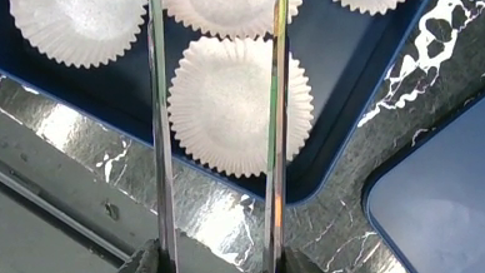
Prompt: To centre the blue box at (324, 174) in the frame, would a right or left pan of the camera help?
Response: right

Prompt: To get the blue box at (324, 174) more centred, should the arm rotate the camera a bit left?
Response: no

